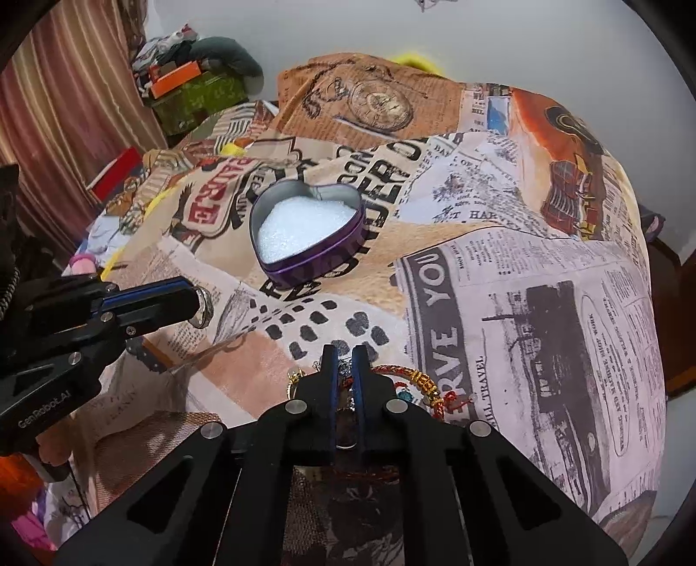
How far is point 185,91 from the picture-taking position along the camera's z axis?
3.113 feet

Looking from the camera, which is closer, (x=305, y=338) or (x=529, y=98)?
(x=305, y=338)

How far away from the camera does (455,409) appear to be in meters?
0.116

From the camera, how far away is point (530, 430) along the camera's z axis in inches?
4.15

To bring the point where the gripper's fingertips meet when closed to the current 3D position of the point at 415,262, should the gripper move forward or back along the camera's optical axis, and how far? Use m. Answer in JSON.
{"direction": "forward", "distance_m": 0.039}

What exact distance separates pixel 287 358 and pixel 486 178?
28.7 cm

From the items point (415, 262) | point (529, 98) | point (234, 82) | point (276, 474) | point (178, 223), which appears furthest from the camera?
point (234, 82)

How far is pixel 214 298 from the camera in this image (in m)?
0.215

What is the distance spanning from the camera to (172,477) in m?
0.045

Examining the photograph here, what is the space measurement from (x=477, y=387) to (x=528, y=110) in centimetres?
61.3

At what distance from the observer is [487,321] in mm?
140

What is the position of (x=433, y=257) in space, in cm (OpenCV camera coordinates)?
(6.1, -2.0, 16.5)

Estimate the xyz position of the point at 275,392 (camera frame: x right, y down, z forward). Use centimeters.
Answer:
(-3.3, 5.4, 12.8)

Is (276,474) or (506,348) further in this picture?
(506,348)

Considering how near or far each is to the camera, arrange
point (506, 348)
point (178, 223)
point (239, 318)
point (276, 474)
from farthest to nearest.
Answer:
1. point (178, 223)
2. point (239, 318)
3. point (506, 348)
4. point (276, 474)

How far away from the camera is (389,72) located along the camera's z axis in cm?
44.6

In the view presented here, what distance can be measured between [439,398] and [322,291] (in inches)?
3.83

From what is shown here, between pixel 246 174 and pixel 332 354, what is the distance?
0.260m

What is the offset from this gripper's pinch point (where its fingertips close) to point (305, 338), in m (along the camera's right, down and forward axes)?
(-0.020, -0.009, 0.016)

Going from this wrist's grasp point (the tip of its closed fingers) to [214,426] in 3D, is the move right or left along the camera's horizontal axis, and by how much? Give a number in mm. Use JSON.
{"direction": "left", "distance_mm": 38}

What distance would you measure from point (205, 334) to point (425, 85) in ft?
2.131

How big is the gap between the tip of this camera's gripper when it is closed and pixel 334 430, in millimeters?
57

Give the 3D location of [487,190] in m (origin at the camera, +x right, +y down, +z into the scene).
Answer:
(0.154, -0.101, 0.235)

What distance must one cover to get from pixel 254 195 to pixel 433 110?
0.420m

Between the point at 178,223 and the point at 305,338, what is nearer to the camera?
the point at 305,338

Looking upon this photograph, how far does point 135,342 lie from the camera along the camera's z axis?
18.8 centimetres

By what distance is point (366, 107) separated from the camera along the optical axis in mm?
421
